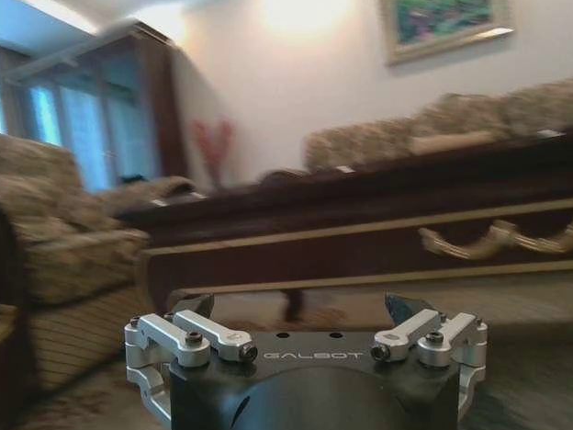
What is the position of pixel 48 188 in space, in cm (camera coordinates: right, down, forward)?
(-108.6, -11.9, 161.7)

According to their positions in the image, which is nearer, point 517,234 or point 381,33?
point 517,234

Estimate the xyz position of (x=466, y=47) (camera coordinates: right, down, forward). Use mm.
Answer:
(1242, -1157, 2484)

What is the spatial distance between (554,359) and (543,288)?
2.157 feet

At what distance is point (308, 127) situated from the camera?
2.88 metres

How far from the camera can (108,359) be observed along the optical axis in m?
1.21

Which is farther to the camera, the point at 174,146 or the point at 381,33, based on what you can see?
the point at 174,146

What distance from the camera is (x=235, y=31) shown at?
3.05 m

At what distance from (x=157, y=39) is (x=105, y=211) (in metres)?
2.08

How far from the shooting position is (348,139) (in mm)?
2496

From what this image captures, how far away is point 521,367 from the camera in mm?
854

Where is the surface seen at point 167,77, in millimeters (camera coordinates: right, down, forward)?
(-1046, -1206, 3147)

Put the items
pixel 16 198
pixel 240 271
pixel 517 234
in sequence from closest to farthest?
pixel 517 234 < pixel 240 271 < pixel 16 198

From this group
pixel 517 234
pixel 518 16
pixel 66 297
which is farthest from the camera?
pixel 518 16

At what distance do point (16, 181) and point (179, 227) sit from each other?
1219 millimetres

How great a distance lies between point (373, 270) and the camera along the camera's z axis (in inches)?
24.79

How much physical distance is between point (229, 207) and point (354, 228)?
239 millimetres

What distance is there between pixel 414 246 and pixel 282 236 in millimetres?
233

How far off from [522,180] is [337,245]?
0.988 feet

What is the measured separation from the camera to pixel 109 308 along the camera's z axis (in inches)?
48.10

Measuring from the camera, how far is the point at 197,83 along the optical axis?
3193 millimetres

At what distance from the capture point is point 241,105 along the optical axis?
3068 mm

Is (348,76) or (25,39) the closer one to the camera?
(348,76)
